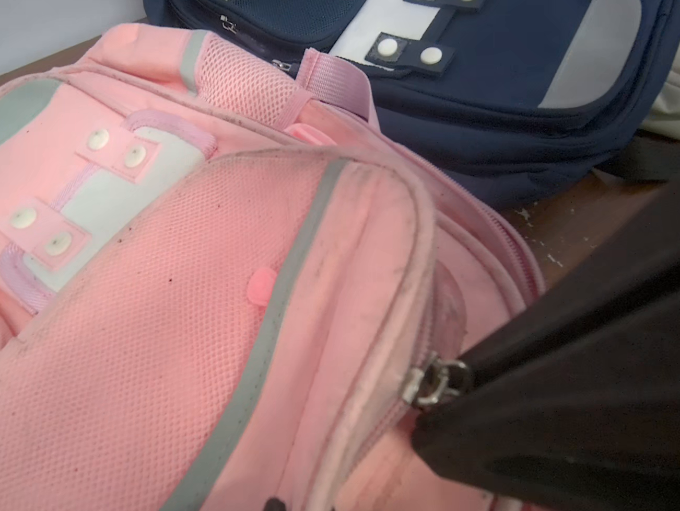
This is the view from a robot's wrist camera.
What's the lateral misalignment of the pink fabric backpack near (120, 322) relative to the jaws (m)? -> 0.065 m left
tcp to the pink fabric backpack near (120, 322) along the approach axis, how far
Measure in m. -> 0.052 m
State the up/down offset of the pink fabric backpack near (120, 322) from the gripper's pointing line in the gripper's frame. Measure in m. -> 0.015 m up
